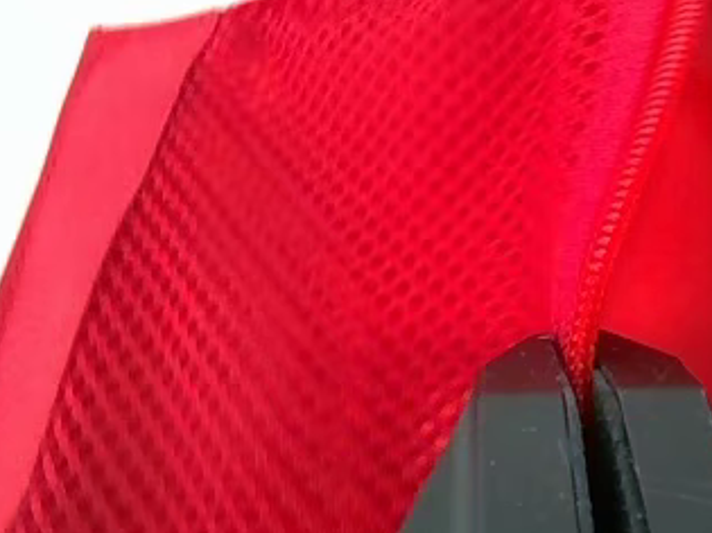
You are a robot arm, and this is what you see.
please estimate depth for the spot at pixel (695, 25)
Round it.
roughly 11 cm

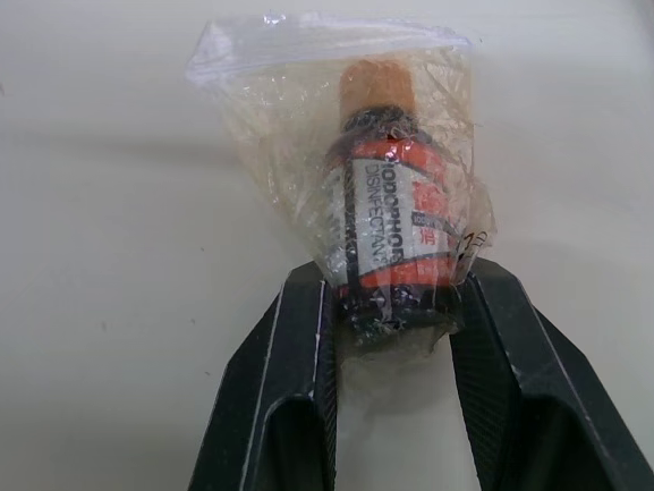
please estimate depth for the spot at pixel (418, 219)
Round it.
roughly 8 cm

